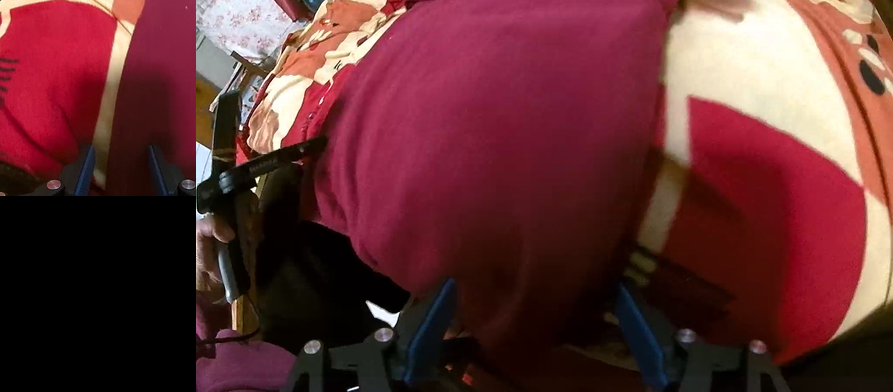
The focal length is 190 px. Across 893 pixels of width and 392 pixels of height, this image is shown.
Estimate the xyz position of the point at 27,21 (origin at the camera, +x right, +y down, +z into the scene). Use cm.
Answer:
(-7.4, -7.7, 17.0)

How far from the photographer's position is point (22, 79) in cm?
13.8

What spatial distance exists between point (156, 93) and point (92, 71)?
0.165ft

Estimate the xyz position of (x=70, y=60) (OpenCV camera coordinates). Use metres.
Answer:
(-0.022, -0.030, 0.145)

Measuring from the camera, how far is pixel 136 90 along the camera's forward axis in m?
0.130

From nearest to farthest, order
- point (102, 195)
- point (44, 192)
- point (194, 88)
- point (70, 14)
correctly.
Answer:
point (44, 192)
point (102, 195)
point (194, 88)
point (70, 14)

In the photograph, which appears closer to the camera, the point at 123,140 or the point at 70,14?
the point at 123,140

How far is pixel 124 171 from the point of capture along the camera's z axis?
11.1 cm

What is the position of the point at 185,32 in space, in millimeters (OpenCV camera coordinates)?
(79, -61, 151)

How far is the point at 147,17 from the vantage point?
158mm

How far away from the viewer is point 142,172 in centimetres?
11.0

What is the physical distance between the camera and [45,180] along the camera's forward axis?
0.355 ft

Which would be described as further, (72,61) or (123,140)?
(72,61)

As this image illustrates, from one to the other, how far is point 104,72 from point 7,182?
0.353ft

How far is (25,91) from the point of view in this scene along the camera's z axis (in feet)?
0.437

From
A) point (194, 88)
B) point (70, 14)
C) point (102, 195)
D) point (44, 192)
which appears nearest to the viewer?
point (44, 192)

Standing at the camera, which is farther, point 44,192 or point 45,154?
point 45,154

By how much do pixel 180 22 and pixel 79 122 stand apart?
130 millimetres

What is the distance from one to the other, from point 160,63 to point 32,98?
10.0 cm

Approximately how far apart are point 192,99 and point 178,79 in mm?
18

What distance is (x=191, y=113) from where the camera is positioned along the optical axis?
4.81 inches

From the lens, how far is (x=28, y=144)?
11.7cm

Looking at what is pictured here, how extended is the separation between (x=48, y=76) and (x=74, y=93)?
2.6 cm
